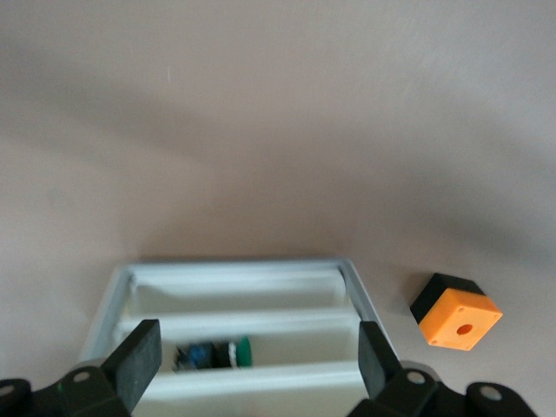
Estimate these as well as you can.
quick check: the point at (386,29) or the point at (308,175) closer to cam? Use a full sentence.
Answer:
Of the two, the point at (386,29) and the point at (308,175), the one nearest the camera is the point at (386,29).
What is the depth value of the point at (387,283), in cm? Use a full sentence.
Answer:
The depth at the point at (387,283) is 47.2 cm.
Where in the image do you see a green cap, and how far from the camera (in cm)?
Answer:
(244,352), 35.5 cm
